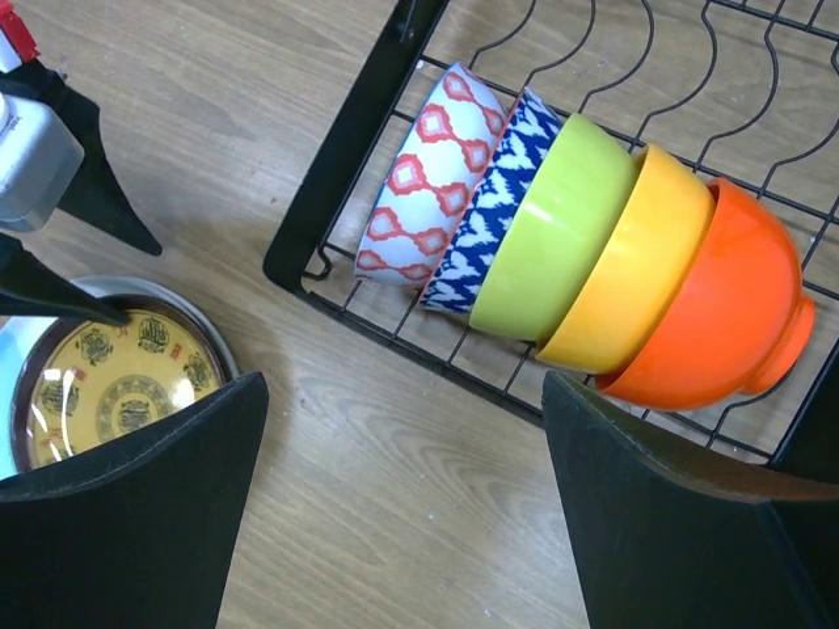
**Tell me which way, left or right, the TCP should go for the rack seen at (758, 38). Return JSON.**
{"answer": "right"}

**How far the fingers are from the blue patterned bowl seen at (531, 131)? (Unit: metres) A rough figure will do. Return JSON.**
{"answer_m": 0.12}

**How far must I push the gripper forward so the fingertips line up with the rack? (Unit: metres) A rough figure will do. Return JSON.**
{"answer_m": 0.23}

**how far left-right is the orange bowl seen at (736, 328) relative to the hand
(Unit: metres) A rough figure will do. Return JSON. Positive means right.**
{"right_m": 0.13}

